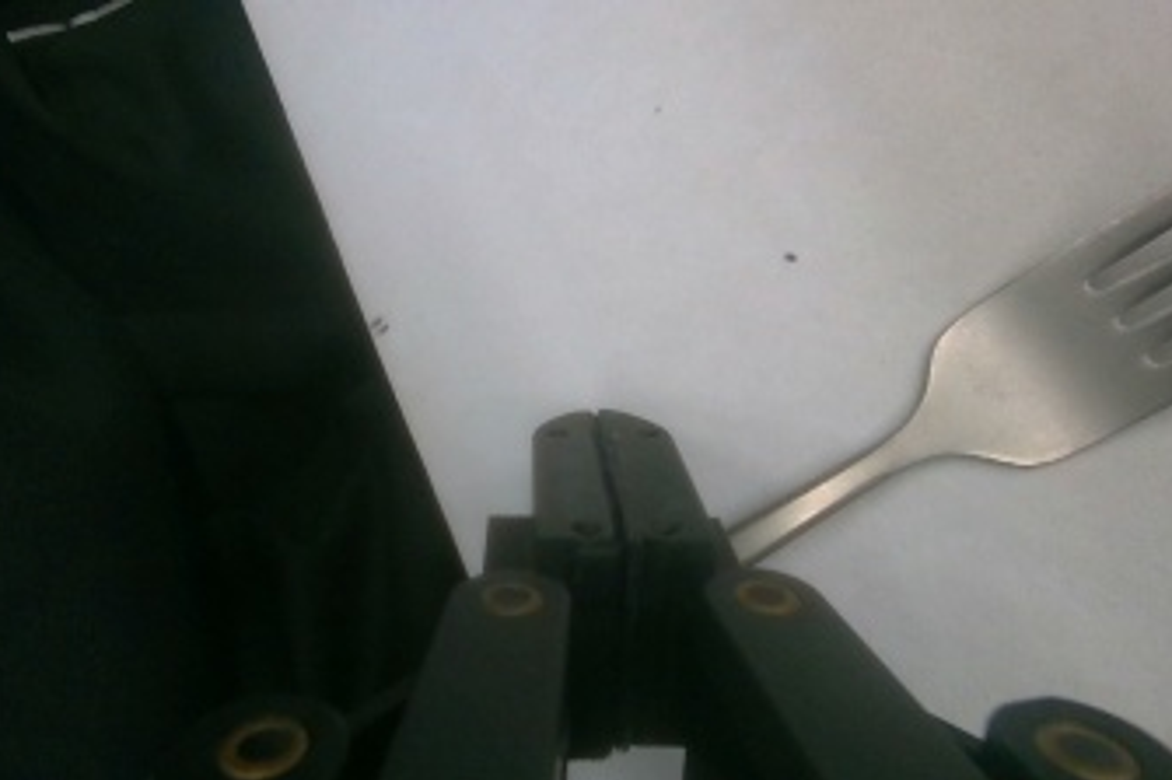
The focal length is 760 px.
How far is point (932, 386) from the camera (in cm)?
10.5
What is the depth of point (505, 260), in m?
0.12
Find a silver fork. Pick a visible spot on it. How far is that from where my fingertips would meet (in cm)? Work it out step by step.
Where the fingertips would meet: at (587, 464), depth ~ 11.2 cm
Silver fork: at (1061, 358), depth ~ 10.2 cm
Forward = object depth - fingertip depth = 10.2 - 11.2 = -1.0 cm
Right of the fingertips ~ 6.3 cm
Down from the fingertips ~ -1.5 cm
Distance = sqrt(forward**2 + right**2 + down**2) = sqrt((-1.0)**2 + 6.3**2 + (-1.5)**2) = 6.6 cm
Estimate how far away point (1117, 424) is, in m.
0.10
